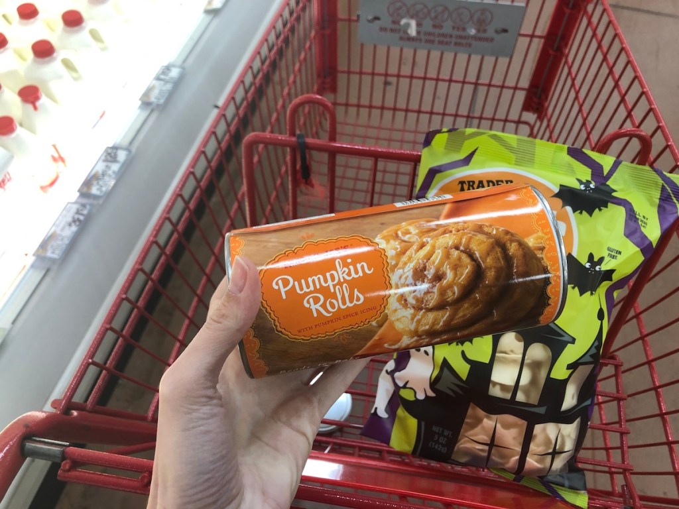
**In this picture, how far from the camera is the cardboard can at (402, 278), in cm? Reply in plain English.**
The camera is separated from the cardboard can at (402, 278) by 39.6 cm.

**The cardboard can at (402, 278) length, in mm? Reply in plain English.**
At full length, the cardboard can at (402, 278) measures close to 190 mm.

